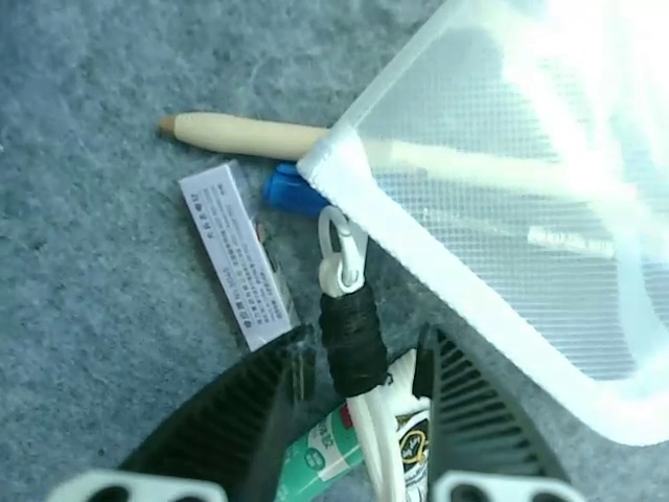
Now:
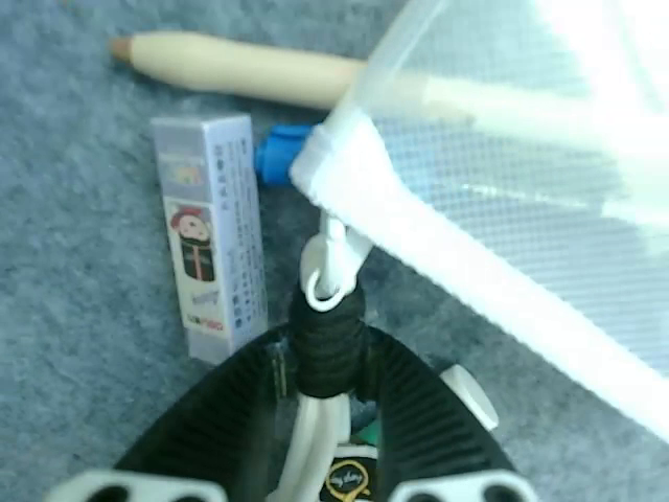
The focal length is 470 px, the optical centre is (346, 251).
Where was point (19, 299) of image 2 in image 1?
[64, 312]
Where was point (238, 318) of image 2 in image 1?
[246, 320]
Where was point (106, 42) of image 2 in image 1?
[154, 116]
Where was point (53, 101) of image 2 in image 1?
[109, 157]
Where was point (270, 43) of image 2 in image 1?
[276, 118]
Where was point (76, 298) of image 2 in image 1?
[113, 311]
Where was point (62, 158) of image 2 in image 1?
[111, 199]
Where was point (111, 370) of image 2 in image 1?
[137, 373]
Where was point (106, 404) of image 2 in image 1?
[130, 403]
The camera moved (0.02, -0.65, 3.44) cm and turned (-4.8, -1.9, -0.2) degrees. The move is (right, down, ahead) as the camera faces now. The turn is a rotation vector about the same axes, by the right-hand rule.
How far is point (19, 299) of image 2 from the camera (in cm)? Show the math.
Same point in image 1: (64, 312)
Lens distortion: small
Without the rotation = (64, 312) rotated by (4.8, 1.9, 0.2) degrees = (87, 271)
Shift in x = 87 - 19 = 68 px
Pixels from centre = 87 - 346 = -259 px
Depth = (focal length * move right - pixels from centre * move ahead) / shift = (470 * 0.02 - (-259) * 3.44) / 68 = (9.4 - (-890.96)) / 68 = 900.36 / 68 = 13.2 cm
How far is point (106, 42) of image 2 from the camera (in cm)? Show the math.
Same point in image 1: (154, 116)
Lens distortion: small
Without the rotation = (154, 116) rotated by (4.8, 1.9, 0.2) degrees = (167, 74)
Shift in x = 167 - 106 = 61 px
Pixels from centre = 167 - 346 = -179 px
Depth = (focal length * move right - pixels from centre * move ahead) / shift = (470 * 0.02 - (-179) * 3.44) / 61 = (9.4 - (-615.76)) / 61 = 625.16 / 61 = 10.2 cm
